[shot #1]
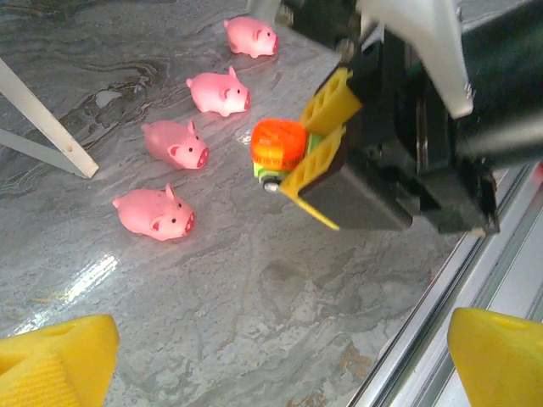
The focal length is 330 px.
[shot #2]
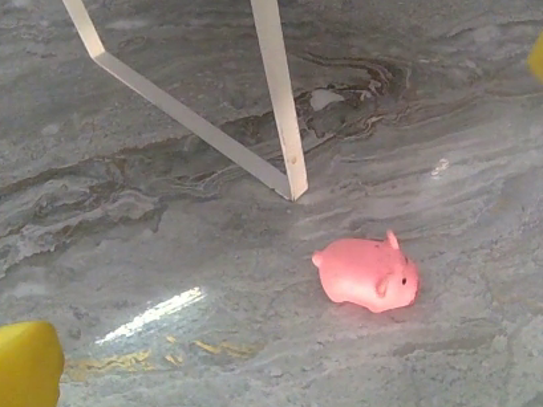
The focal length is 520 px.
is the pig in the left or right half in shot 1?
left

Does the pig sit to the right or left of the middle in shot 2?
right

